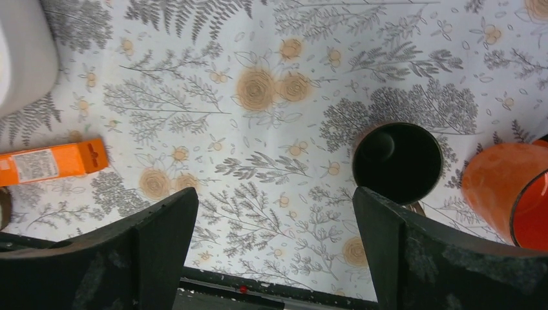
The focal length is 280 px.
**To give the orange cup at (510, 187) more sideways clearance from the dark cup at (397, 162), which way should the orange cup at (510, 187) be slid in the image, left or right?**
right

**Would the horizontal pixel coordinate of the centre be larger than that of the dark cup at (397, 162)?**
no

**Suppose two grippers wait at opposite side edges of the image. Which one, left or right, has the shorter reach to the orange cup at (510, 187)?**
right

